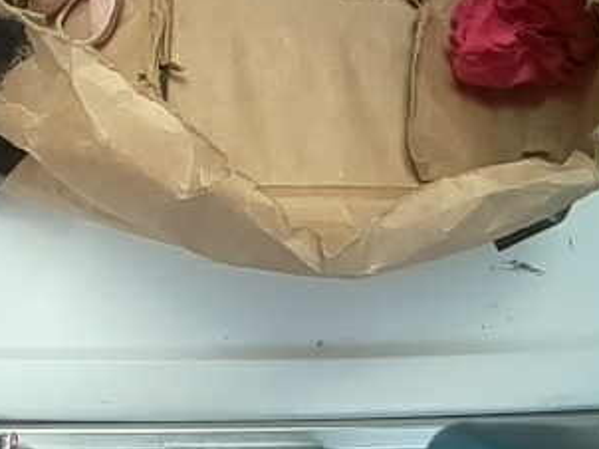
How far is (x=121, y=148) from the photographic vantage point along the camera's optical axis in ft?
0.53

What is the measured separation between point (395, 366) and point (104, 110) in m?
0.18

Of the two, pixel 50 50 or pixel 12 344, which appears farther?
pixel 12 344

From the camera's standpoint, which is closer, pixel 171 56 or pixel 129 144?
pixel 129 144

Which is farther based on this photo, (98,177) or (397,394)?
(397,394)

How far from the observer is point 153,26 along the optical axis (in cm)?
27.4

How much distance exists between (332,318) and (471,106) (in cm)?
10.7

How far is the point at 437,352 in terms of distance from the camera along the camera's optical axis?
29.0 cm

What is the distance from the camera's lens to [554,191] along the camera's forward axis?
0.578 feet

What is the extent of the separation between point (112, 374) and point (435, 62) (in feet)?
0.62

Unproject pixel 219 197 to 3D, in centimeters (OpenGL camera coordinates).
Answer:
(-1.9, 0.7, -15.9)

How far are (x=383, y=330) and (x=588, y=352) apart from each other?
0.293ft

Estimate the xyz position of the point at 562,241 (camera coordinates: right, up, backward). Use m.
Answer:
(0.112, -0.007, -0.306)

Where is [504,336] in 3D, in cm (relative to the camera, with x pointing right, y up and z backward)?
(8.7, -4.7, -29.6)

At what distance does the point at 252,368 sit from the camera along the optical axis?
27.5 centimetres

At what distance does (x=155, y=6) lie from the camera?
0.902 ft

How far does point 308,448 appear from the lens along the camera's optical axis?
10.45 inches

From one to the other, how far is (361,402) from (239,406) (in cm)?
5.1

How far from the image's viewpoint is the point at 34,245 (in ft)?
0.87

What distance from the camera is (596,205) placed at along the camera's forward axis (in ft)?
1.02

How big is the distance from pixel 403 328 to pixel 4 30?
0.20 m
